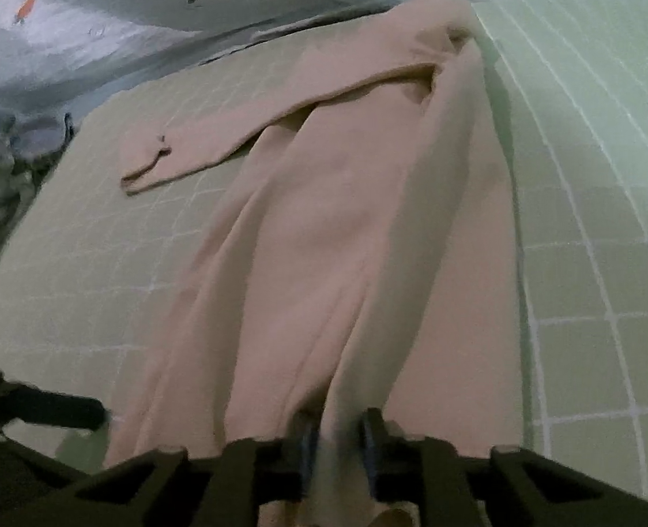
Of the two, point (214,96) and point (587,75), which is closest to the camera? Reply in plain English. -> Point (214,96) and point (587,75) differ in depth, and the closer of them is point (587,75).
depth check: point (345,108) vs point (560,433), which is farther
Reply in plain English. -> Depth comparison of point (345,108) and point (560,433): the farther is point (345,108).
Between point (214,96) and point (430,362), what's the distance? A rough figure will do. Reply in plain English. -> Measured in 3D, the distance from point (214,96) to point (430,362) is 0.45 m.
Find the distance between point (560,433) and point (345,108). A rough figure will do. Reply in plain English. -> From point (560,433) to point (345,108) it is 0.25 m.
